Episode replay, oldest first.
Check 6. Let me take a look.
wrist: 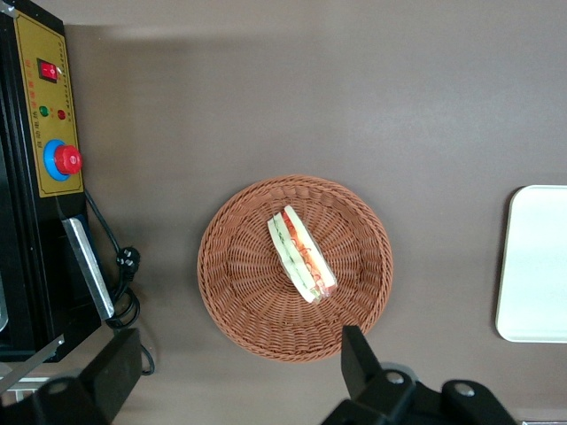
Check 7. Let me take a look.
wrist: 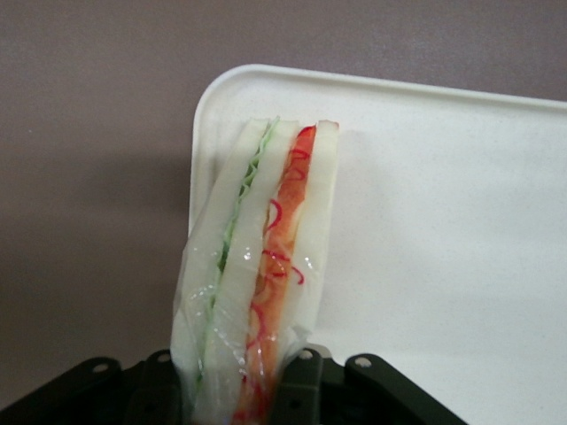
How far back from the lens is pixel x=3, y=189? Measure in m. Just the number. 0.218
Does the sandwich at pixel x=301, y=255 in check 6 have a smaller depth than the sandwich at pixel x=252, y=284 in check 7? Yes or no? no
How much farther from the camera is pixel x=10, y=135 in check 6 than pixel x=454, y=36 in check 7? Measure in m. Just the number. 0.240
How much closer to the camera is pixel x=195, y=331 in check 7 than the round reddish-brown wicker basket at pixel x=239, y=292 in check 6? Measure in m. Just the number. 0.454
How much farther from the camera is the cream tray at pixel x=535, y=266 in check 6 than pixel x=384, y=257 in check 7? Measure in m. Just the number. 0.350
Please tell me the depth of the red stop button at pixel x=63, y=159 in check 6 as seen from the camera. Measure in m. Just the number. 0.478
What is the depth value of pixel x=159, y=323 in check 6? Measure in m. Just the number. 0.591
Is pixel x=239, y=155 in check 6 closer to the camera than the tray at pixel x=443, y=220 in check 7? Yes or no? no
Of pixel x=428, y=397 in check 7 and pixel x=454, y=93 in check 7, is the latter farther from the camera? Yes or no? yes
